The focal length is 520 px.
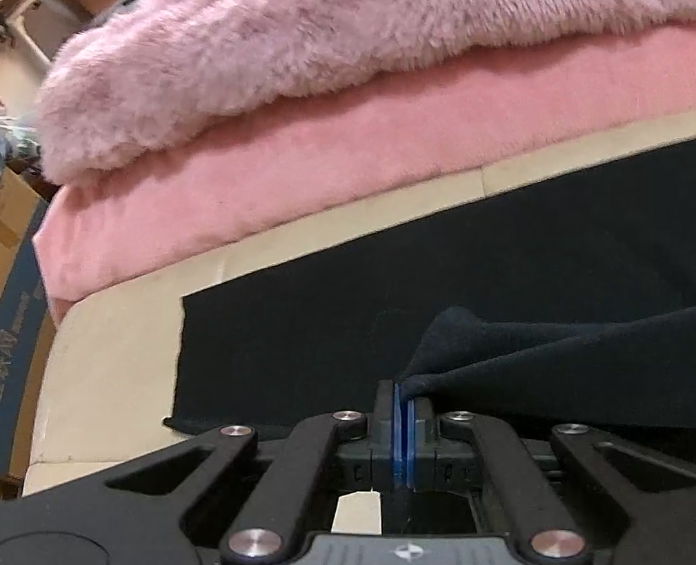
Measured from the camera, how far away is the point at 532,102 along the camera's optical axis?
1.026 feet

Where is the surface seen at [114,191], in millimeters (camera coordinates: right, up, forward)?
(-222, 83, 447)

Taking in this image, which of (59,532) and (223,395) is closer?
(59,532)

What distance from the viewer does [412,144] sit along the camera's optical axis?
339 mm

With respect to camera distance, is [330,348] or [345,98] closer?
[330,348]

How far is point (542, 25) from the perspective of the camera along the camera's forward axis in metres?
0.303

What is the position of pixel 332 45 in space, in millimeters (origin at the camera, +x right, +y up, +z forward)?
(-14, 164, 332)

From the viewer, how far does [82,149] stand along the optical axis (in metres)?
0.412

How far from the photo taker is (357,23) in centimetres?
32.3

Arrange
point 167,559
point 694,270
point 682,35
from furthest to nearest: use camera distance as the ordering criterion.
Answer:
point 682,35 > point 694,270 > point 167,559

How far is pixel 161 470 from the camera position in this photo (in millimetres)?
83

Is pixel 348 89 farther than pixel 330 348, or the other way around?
pixel 348 89

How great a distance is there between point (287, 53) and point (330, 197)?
109mm

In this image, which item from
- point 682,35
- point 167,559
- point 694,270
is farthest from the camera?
point 682,35

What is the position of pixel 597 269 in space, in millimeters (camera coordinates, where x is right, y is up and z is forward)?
(125, 6, 237)

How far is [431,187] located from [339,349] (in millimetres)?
125

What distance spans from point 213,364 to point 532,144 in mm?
253

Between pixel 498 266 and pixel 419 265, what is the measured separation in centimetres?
4.7

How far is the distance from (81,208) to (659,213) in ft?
1.629

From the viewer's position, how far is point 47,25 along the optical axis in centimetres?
133.4

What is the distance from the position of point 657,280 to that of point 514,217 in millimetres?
89

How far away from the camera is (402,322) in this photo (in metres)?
0.278

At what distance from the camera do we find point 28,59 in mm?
1187
